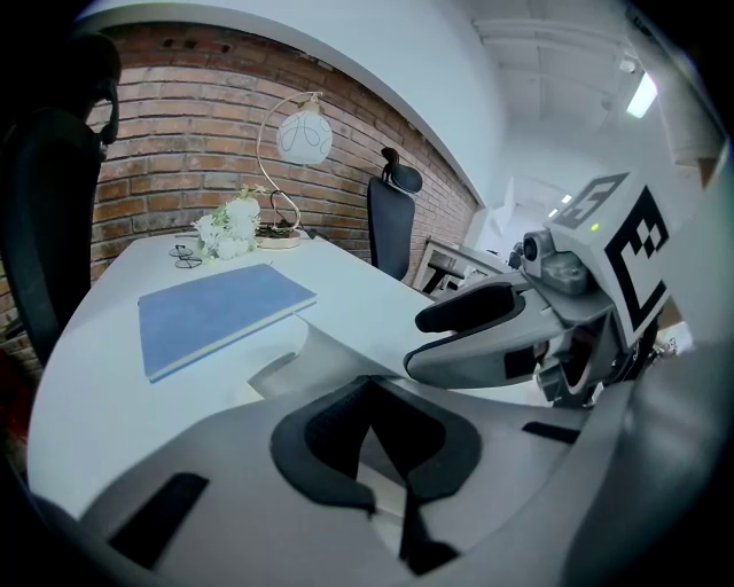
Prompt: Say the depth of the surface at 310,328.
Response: It's about 195 millimeters away.

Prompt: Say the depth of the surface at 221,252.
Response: It's about 270 millimeters away.

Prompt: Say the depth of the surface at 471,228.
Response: It's about 2372 millimeters away.

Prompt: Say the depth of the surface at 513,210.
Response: It's about 4297 millimeters away.

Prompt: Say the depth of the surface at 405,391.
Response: It's about 84 millimeters away.

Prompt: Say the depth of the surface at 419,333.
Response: It's about 236 millimeters away.

